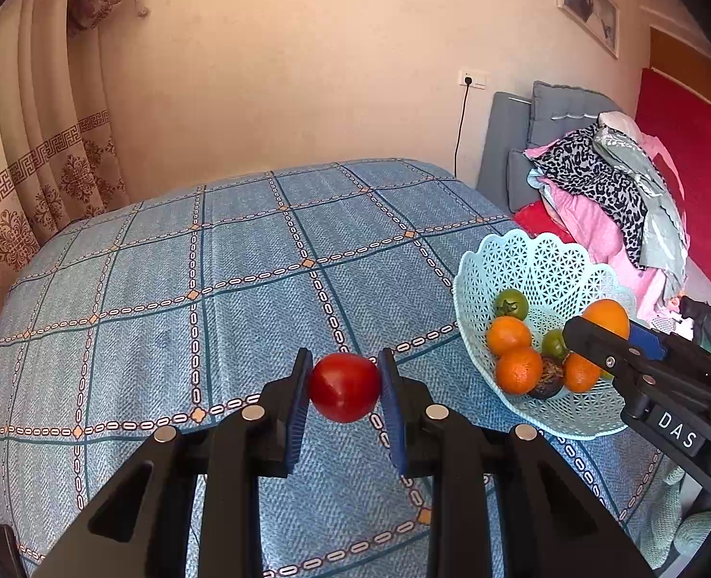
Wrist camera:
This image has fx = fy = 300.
**Question:** Now find how far the red tomato at pixel (345, 388) is from the spot at pixel (524, 72). Write "n/a" for anything that's not in the picture.
**Answer:** 180.7 cm.

**Question:** Find the depth of the spot at pixel (176, 177).
**Answer:** 91.3 cm.

**Question:** Does the camera see the spot at pixel (95, 293) at a greater distance than the spot at pixel (115, 355)?
**Answer:** Yes.

